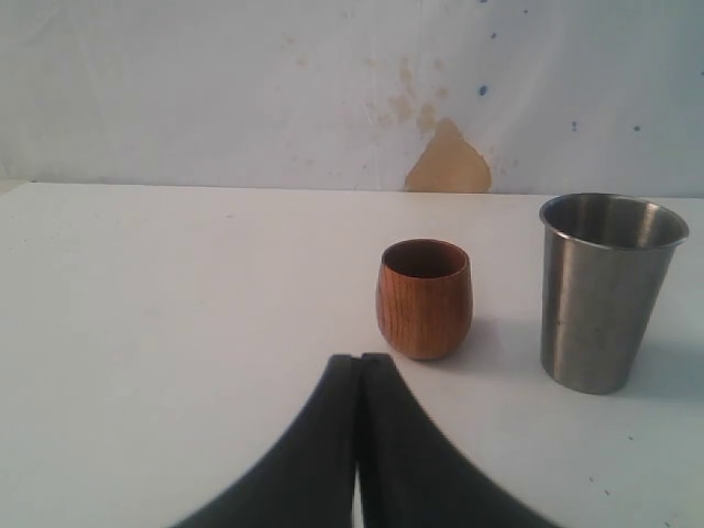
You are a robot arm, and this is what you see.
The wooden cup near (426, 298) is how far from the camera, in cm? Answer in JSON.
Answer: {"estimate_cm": 39.5}
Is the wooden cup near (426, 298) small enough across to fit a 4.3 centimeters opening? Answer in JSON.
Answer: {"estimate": false}
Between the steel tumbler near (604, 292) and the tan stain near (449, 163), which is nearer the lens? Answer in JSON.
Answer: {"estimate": "steel tumbler"}
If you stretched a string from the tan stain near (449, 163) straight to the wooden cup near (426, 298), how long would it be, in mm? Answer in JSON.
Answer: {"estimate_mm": 327}
